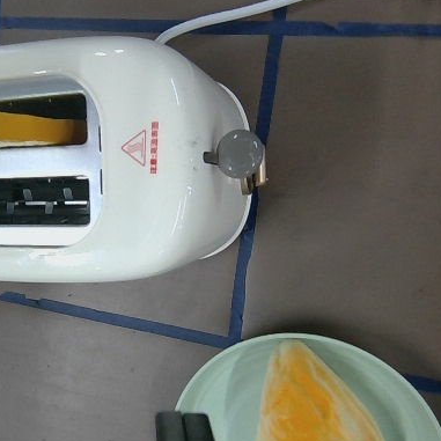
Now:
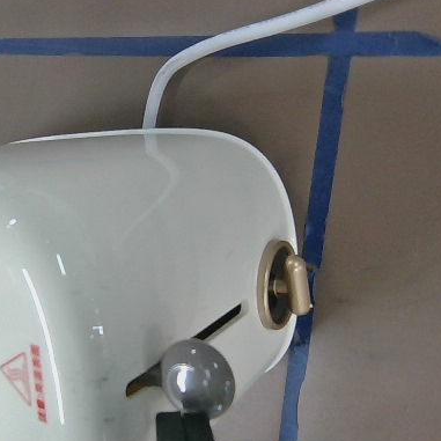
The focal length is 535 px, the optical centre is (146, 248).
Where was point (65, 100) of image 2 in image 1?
hidden
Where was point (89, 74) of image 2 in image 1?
hidden
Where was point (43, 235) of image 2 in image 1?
[160, 62]
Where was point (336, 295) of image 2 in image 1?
[273, 190]
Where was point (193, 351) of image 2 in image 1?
[238, 137]
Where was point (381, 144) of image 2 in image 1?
[301, 88]
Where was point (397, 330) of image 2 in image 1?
[312, 209]
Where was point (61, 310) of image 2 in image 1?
[173, 100]
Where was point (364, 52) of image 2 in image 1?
[290, 33]
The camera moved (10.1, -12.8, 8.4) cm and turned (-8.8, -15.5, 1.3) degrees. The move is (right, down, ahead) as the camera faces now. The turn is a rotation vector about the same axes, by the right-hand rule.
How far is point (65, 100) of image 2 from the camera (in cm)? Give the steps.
Same point in image 1: hidden, so can't triangulate
Estimated depth ~ 33.1 cm
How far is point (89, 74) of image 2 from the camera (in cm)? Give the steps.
Same point in image 1: hidden, so can't triangulate
Estimated depth ~ 31.6 cm
